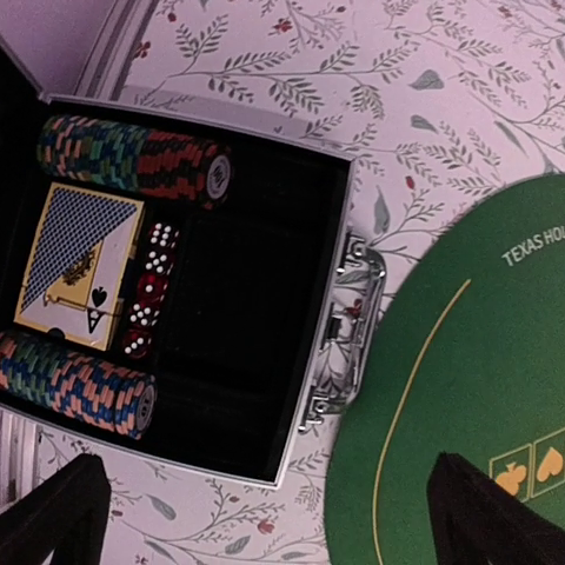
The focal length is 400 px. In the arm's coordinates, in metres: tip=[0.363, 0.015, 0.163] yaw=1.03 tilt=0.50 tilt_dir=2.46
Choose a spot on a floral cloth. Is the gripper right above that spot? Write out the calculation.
Floral cloth: at (454, 100)
Where the gripper would land: (251, 376)
Gap right in the picture ≈ 0.156 m
Gap up in the picture ≈ 0.196 m
Picture right, in the arm's axes = (cos(yaw), sin(yaw)) = (cos(1.03), sin(1.03)) = (0.515, 0.857)
Picture up, in the arm's axes = (-sin(yaw), cos(yaw)) = (-0.857, 0.515)
Move = gap right × picture right + gap up × picture up = 0.156 × (0.515, 0.857) + 0.196 × (-0.857, 0.515) = (-0.088, 0.235) m
Goal = tip + move = (0.363, 0.015) + (-0.088, 0.235) = (0.275, 0.250) m
Distance to move = √((-0.088)² + 0.235²) = 0.251 m
Lined up (within 0.02 m)? 0.251 ≥ 0.02, so no
